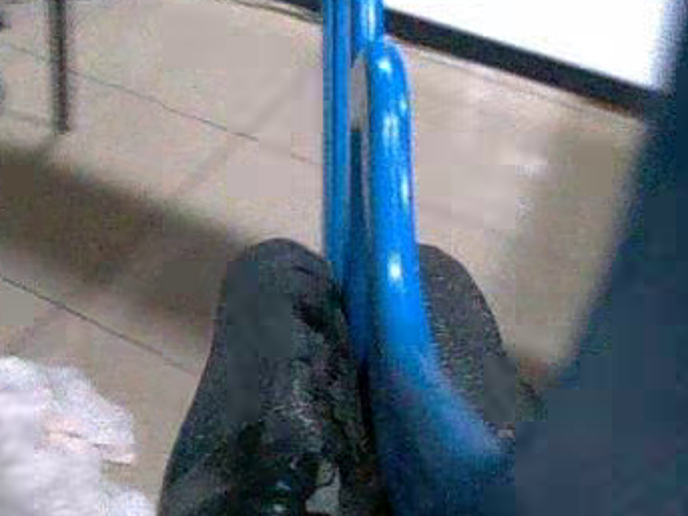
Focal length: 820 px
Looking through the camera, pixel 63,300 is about 121 centimeters away.
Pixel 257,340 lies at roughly 7 centimeters from the camera.
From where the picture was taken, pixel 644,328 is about 6 centimeters away.
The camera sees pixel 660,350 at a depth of 6 centimeters.
